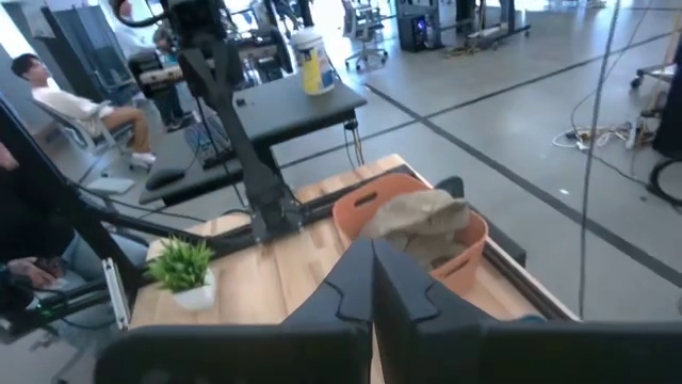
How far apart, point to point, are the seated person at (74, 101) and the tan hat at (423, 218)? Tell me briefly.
Roughly 3.79m in a straight line.
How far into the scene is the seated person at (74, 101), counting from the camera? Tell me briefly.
Roughly 3.17m from the viewpoint.
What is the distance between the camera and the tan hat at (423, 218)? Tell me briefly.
Depth: 0.54m.
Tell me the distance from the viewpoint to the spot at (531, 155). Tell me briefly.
I'd estimate 2.35m.
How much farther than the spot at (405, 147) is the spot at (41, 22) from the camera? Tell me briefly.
1.36m behind.
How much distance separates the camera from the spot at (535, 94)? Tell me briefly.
Its depth is about 3.13m.
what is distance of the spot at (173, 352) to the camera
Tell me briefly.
That's 0.04m.
